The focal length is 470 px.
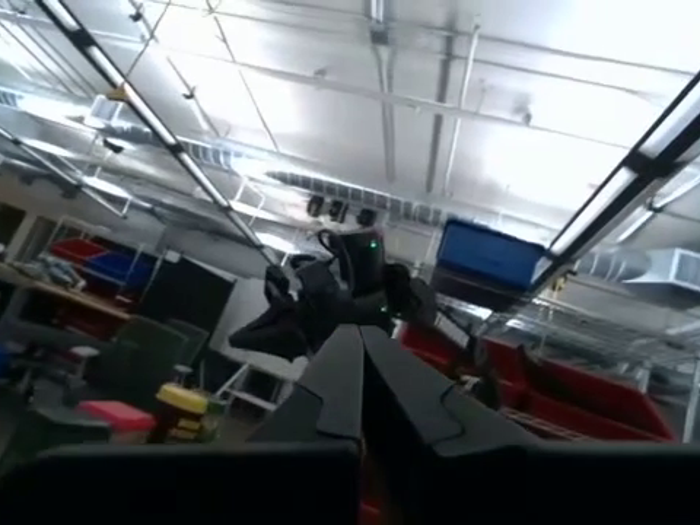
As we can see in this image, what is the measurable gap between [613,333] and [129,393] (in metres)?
4.574

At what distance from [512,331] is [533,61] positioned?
3.034m

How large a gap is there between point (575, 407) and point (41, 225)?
18.549ft

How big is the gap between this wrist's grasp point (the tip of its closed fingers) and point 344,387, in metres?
0.036

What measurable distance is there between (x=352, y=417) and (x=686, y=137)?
1.919 meters

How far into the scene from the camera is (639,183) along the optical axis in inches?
74.57

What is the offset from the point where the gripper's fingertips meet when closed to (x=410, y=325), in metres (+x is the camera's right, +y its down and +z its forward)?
(0.082, 0.071, 0.575)

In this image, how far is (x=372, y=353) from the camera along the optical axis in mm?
89

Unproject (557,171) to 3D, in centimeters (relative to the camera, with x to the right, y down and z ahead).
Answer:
(151.4, -66.7, 355.6)

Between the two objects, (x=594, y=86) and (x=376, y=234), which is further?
(x=594, y=86)

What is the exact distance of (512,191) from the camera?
3958 mm

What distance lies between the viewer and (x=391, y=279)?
0.655 m

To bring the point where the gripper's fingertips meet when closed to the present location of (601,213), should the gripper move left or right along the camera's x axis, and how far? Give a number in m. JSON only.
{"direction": "right", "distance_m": 1.133}

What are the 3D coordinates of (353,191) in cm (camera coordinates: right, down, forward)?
(2.4, -67.9, 457.5)

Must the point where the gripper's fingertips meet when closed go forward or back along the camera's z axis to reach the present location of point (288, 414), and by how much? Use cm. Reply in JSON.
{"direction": "back", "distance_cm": 4.5}

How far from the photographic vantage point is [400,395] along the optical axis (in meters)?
0.073

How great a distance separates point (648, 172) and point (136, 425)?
1951 millimetres

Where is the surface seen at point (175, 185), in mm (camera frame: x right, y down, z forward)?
(-2072, -905, 5467)

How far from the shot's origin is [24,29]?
4344 mm

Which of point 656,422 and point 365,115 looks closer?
point 656,422

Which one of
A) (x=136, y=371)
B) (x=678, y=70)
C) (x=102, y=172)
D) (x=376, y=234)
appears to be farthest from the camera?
(x=102, y=172)

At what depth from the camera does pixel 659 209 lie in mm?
3558

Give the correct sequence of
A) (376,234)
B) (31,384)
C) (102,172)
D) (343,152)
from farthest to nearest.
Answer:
1. (102,172)
2. (343,152)
3. (31,384)
4. (376,234)

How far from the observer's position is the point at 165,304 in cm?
451.7

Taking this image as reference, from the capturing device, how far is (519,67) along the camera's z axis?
2861 millimetres

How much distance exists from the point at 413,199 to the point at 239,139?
183.1 centimetres

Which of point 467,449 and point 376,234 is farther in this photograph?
point 376,234
